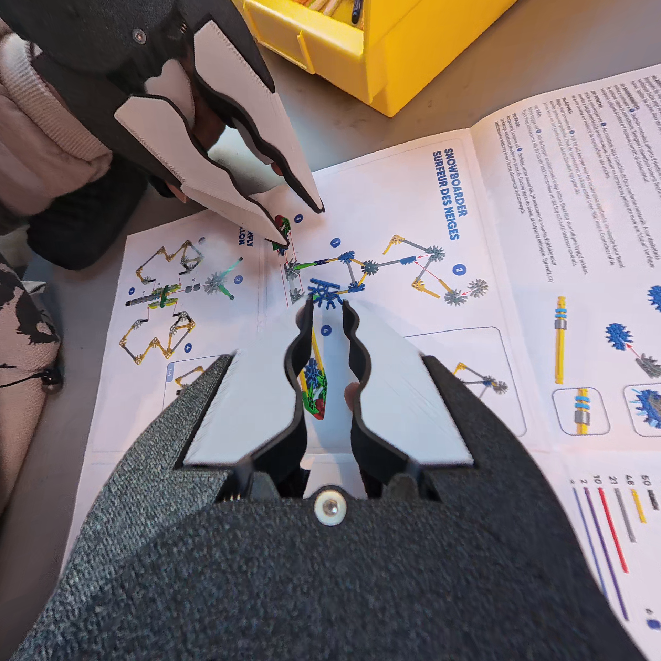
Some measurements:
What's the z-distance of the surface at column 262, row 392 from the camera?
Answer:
8.2 cm
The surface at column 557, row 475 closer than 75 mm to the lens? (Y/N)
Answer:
N
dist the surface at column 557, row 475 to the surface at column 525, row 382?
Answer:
3.9 cm
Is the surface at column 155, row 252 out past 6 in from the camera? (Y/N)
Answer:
Y
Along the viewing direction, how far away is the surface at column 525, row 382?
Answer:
12.8 cm
